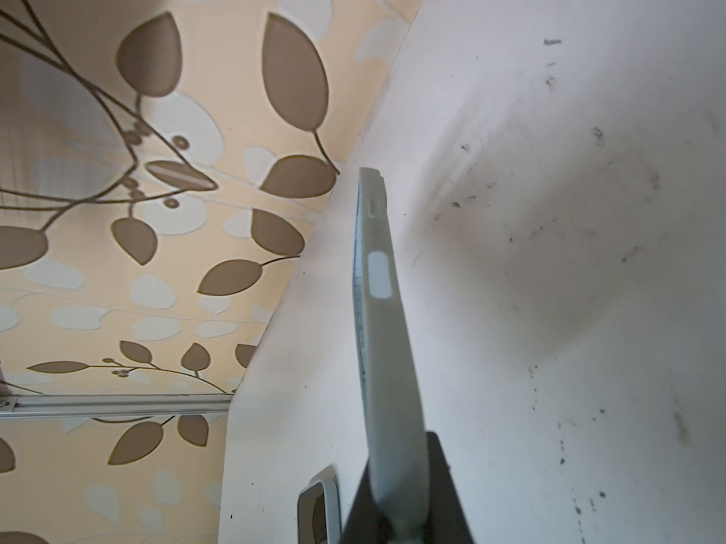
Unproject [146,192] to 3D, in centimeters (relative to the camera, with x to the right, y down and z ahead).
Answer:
(-27.4, -9.7, 46.1)

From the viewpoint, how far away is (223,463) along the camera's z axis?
0.831 metres

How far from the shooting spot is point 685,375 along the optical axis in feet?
0.312

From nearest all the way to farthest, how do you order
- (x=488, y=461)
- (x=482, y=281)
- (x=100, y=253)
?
(x=488, y=461)
(x=482, y=281)
(x=100, y=253)

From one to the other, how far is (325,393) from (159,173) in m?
0.330

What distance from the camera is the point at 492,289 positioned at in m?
0.174

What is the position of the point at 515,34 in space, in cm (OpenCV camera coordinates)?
(9.6, -13.9, 19.2)

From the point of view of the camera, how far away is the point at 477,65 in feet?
0.722

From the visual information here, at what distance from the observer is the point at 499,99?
0.638ft

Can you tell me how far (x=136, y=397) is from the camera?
2.675 feet

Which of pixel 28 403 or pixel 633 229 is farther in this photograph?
pixel 28 403

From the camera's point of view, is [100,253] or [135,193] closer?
[135,193]

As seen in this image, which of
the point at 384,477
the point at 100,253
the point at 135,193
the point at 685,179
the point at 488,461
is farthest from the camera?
the point at 100,253

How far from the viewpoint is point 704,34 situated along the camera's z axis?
10.4cm

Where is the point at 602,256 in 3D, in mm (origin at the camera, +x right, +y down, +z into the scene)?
(100, -6, 125)

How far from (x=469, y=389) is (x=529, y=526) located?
0.061 metres

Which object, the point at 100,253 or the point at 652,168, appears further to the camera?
the point at 100,253

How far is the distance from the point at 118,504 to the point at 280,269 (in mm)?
558

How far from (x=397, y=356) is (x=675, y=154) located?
126mm

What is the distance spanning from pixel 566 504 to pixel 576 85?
6.99 inches

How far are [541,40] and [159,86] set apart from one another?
37.8 centimetres

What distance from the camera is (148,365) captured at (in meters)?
0.740

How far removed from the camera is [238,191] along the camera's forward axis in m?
0.477
